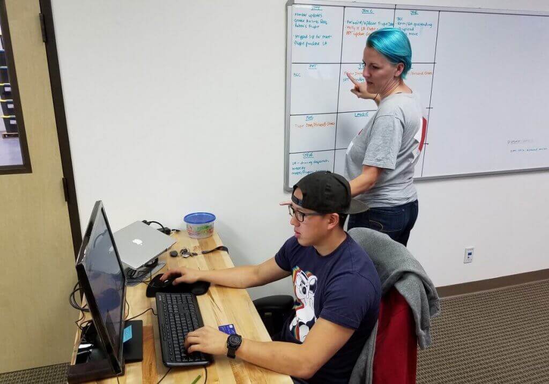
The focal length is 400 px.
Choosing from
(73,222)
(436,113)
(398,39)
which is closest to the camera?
(398,39)

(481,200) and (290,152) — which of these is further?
(481,200)

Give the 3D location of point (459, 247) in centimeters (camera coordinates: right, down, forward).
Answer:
(133, 40, 285)

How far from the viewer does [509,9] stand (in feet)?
8.07

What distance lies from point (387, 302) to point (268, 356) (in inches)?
15.6

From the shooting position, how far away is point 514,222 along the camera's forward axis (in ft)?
9.61

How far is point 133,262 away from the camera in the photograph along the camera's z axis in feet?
5.34

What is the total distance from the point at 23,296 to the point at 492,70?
3038mm

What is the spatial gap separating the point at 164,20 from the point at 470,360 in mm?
2473

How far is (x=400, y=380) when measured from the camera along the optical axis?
3.84ft

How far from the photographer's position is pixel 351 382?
1.23 metres

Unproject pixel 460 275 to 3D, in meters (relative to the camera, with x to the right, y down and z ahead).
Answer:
(1.37, 0.61, 2.92)

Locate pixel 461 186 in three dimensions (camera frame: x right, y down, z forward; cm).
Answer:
(128, -3, 270)

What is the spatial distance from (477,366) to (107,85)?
8.12 ft

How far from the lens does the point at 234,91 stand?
2.11 m

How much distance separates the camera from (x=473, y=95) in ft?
8.32

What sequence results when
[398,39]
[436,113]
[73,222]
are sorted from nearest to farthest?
1. [398,39]
2. [73,222]
3. [436,113]

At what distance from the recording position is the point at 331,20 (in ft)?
7.00

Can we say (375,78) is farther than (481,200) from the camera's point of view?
No

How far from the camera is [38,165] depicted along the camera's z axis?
6.30 ft

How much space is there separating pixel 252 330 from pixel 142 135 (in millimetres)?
1201

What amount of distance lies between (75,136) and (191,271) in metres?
0.94

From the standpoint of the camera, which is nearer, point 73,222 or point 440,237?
point 73,222
